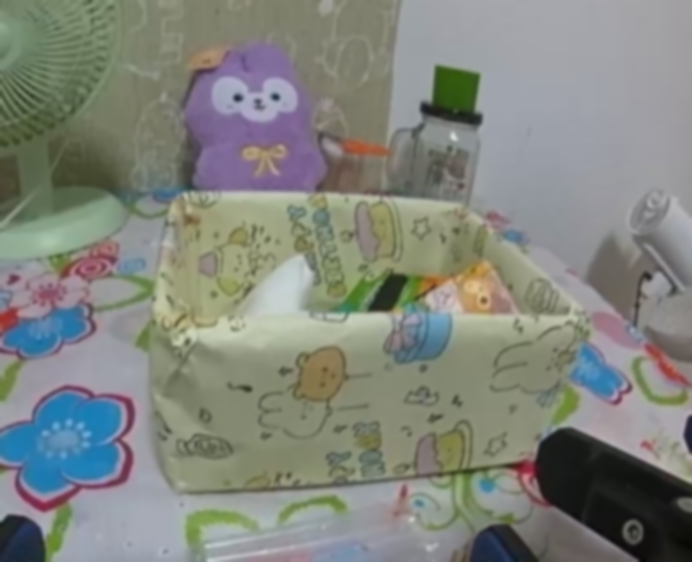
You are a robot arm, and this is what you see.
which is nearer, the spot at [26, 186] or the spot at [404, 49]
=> spot at [26, 186]
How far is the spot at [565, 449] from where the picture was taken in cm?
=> 10.6
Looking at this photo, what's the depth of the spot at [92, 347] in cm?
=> 30.6
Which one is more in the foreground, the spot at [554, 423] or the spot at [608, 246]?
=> spot at [554, 423]
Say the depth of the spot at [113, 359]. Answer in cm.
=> 29.8
